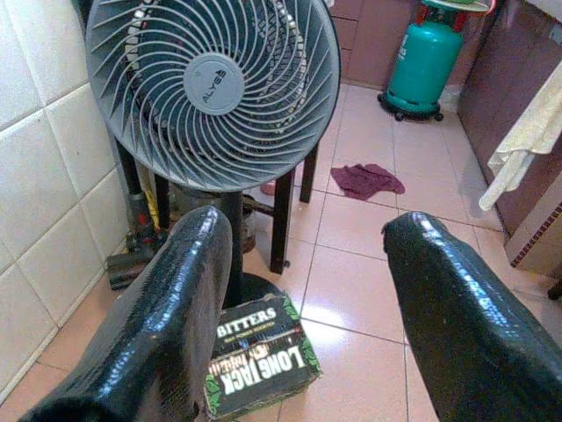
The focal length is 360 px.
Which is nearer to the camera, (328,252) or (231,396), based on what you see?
(231,396)

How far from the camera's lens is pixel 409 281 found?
87 mm

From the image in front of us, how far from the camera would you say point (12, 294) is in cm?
65.7

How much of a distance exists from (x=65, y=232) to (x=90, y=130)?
8.73 inches

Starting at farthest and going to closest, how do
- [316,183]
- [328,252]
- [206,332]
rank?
[316,183] → [328,252] → [206,332]

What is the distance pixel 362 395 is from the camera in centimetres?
75.4

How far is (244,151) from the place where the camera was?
390 millimetres

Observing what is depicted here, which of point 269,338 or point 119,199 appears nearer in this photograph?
point 269,338

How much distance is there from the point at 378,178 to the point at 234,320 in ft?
2.736

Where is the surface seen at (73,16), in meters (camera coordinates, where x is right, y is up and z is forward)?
(-0.381, 0.347, 0.647)

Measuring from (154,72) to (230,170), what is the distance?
0.125 metres

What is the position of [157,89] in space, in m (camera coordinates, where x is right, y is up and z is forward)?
(-0.125, 0.118, 0.357)

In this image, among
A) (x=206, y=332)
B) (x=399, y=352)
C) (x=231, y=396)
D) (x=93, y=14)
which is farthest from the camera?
(x=399, y=352)

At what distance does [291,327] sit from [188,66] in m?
0.537

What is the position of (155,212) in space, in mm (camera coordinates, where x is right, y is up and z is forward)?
(-346, -16, 977)

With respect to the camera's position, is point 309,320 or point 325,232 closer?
point 309,320

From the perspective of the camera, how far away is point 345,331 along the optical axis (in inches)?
33.87

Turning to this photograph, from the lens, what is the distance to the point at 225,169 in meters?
0.396

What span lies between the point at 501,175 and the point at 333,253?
597mm

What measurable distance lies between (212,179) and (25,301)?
1.820ft

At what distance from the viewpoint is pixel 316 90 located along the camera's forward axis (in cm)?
36.2

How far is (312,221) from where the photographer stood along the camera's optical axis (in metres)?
1.119

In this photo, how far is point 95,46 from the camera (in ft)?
1.096
